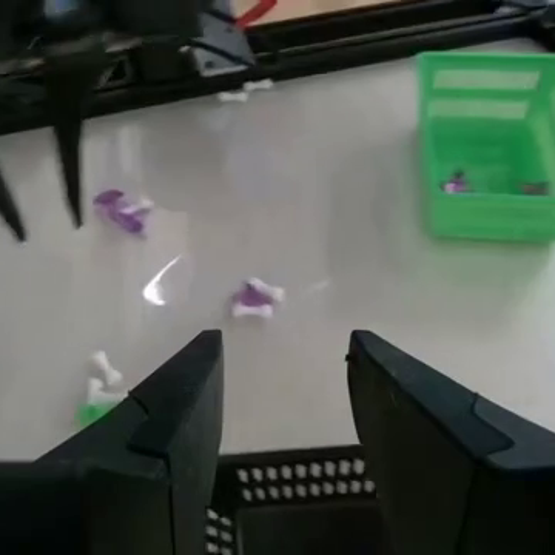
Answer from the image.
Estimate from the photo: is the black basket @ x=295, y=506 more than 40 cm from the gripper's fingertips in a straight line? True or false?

False

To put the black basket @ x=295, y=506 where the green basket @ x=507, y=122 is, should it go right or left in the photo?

right

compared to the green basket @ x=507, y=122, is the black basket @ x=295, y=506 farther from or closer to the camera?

closer

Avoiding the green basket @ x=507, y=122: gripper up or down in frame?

down

